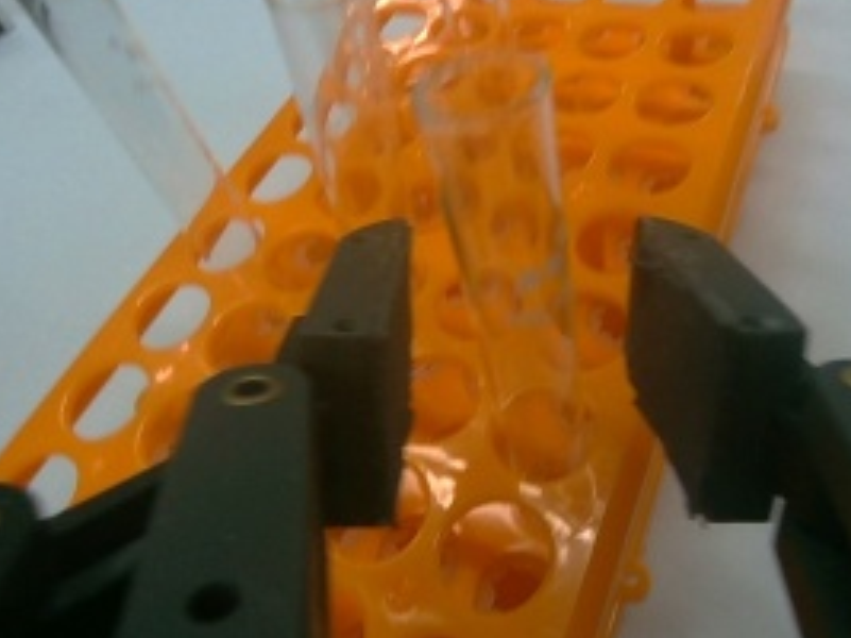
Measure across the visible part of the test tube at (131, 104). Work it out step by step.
Real size ~ 1.4 cm
Edge pixels: (106, 120), (165, 83)
Size in pixels = sqrt((165 - 106)**2 + (120 - 83)**2) = 70 px
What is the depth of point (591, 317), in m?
0.137
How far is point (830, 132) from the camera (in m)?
0.218
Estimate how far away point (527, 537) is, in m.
0.111
